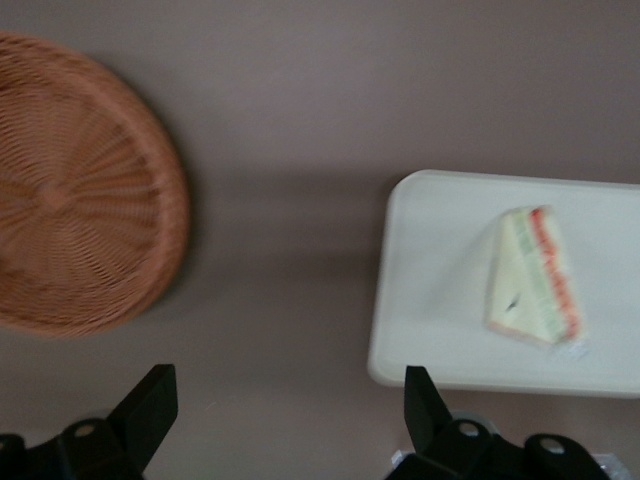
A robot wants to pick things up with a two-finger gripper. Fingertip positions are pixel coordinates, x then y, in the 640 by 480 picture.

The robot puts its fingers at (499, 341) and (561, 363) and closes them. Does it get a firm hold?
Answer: No

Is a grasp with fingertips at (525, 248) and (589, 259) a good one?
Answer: No

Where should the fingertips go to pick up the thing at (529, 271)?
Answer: [[518, 304], [588, 317]]

